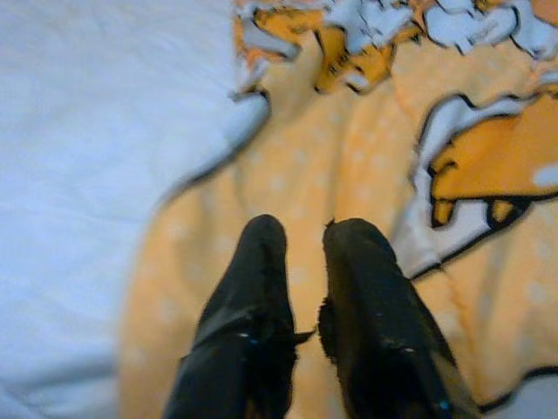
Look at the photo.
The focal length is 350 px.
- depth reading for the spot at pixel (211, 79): 369 millimeters
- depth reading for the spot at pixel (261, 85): 296 millimeters
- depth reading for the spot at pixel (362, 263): 75 millimeters
